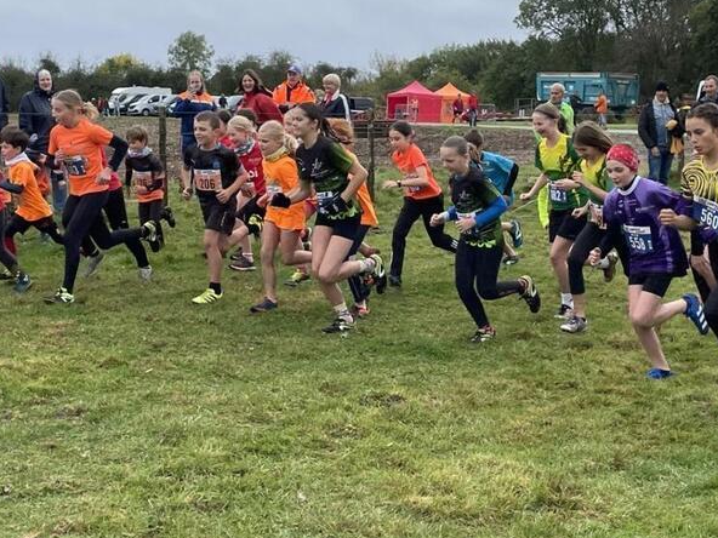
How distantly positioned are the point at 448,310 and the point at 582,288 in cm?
147

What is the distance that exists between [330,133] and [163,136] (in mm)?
6232

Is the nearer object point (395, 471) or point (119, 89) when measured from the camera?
point (395, 471)

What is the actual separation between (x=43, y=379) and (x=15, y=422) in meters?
0.86

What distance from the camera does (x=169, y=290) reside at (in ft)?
33.0

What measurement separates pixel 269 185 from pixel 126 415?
3233mm

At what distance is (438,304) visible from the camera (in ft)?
31.7

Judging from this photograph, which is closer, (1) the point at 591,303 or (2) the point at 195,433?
(2) the point at 195,433

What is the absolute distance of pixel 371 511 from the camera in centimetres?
470

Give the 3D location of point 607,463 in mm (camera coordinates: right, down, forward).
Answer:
(1353, 1061, 5491)

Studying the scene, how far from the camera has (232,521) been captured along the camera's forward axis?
180 inches

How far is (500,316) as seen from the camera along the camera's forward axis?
914cm

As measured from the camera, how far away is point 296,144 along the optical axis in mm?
8429

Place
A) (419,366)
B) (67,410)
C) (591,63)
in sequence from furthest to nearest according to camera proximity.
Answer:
(591,63), (419,366), (67,410)

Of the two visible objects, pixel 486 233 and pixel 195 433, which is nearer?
pixel 195 433

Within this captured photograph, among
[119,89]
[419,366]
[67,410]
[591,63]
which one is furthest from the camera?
[591,63]

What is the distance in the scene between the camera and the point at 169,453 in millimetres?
5434

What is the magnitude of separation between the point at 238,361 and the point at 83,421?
5.42ft

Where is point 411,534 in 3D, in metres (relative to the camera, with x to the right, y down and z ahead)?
(0.23, 1.18, 4.45)

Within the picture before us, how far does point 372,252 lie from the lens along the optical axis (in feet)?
31.8

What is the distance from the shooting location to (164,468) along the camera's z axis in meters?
5.19

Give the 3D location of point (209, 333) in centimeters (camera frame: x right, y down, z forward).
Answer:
(-127, 55, 842)

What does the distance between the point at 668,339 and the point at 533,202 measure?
326 inches
